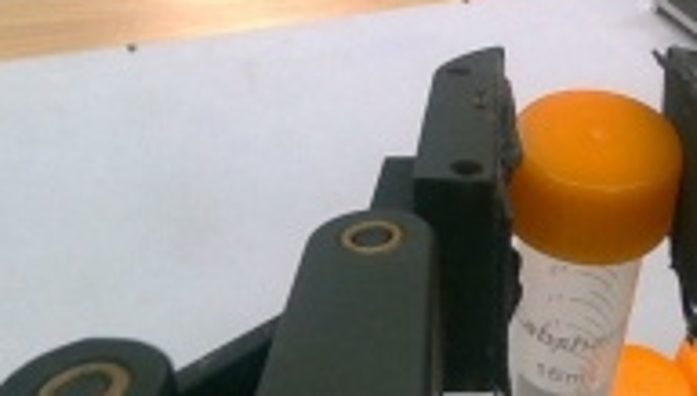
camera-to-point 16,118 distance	39.1 centimeters.
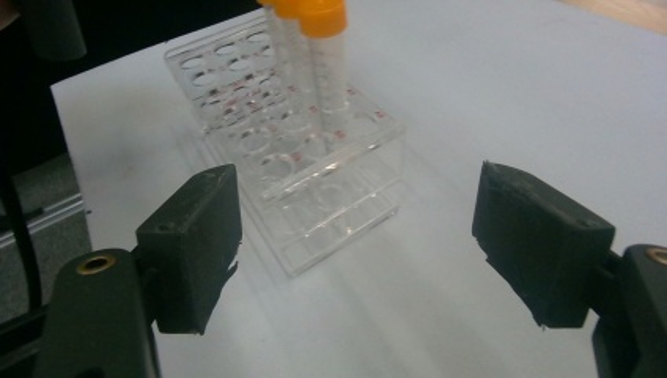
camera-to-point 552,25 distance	34.2 centimeters.
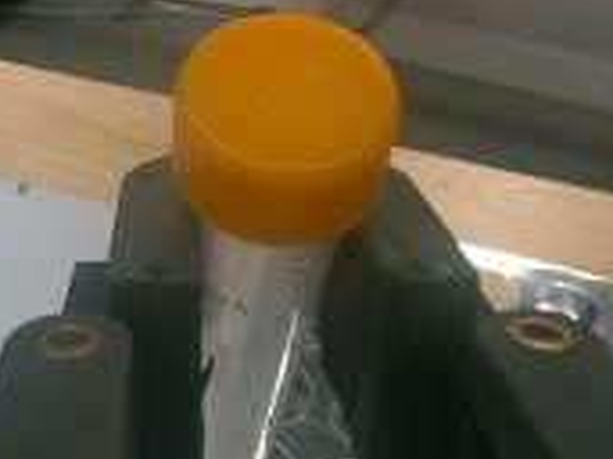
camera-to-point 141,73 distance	149.3 centimeters.
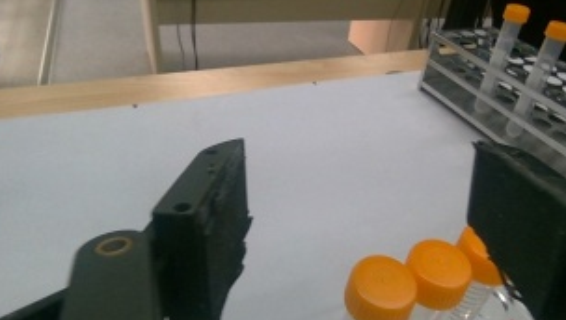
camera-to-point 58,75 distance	188.3 centimeters.
